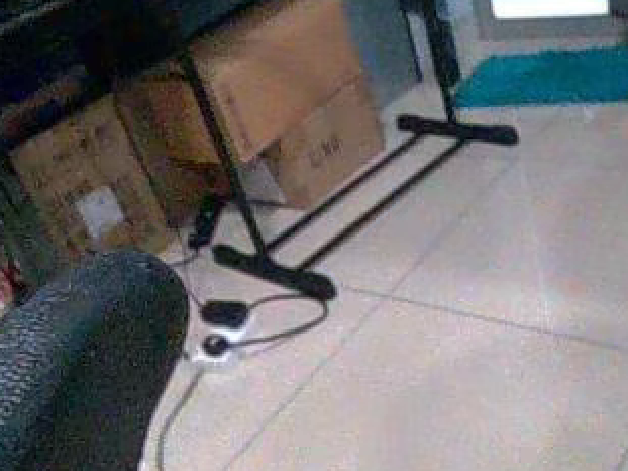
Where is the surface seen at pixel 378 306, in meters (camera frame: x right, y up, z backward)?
(0.128, -0.135, -1.572)

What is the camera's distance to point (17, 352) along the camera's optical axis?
0.250 feet

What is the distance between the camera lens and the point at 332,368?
1.462 meters

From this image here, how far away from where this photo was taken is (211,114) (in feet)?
5.183

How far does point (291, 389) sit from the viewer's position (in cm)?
145.5

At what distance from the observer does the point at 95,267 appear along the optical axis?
9.9 cm

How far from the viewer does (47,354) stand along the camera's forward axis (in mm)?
75

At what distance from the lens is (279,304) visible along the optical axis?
5.499 ft

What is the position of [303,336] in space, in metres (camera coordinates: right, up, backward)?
(-0.015, -0.191, -1.564)

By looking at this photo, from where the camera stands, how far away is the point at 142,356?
91 mm

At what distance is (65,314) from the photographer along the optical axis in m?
0.084

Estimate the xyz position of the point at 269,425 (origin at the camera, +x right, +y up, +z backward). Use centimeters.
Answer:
(-7.1, -32.0, -139.4)
